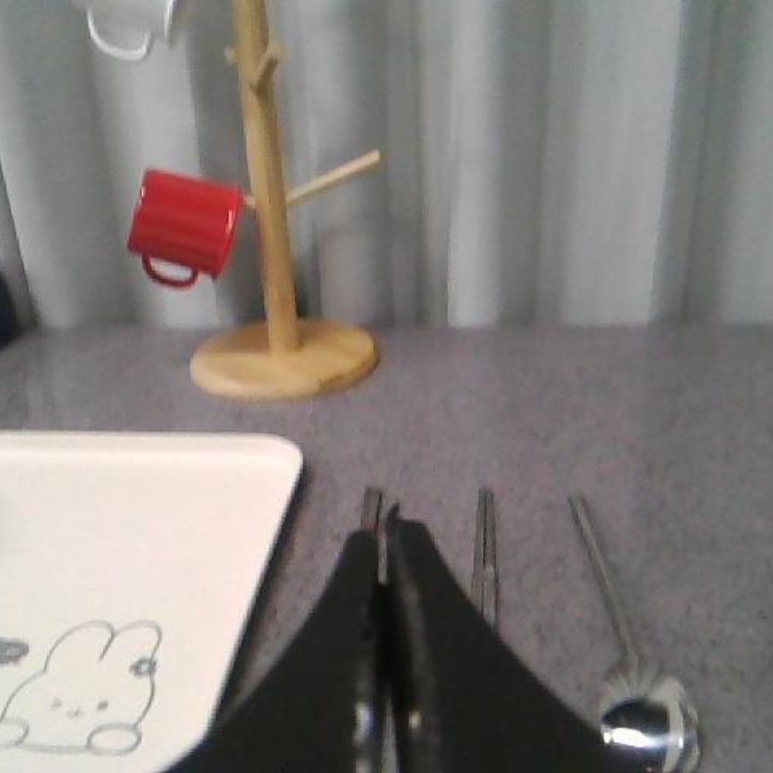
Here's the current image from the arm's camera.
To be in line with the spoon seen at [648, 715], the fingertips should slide 10.3 cm right.
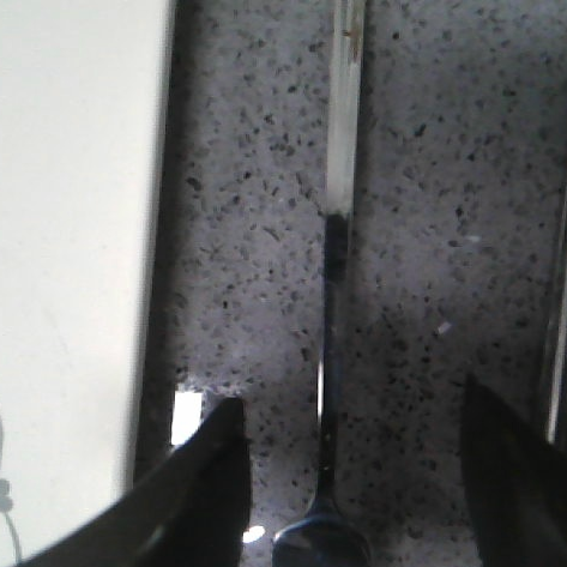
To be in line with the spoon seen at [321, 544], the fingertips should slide 0.8 cm left.
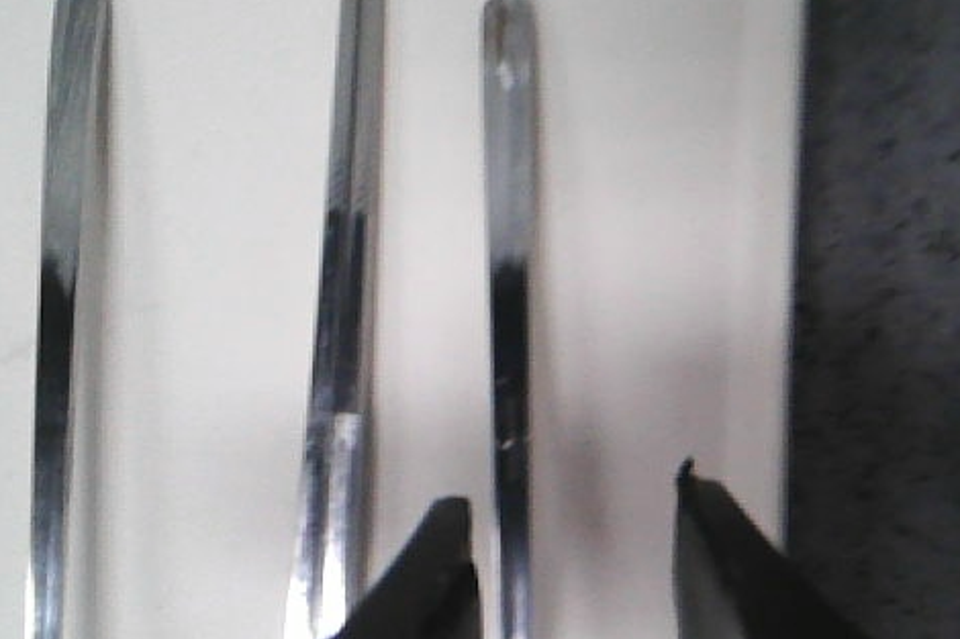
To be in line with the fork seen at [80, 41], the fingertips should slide 9.2 cm left.
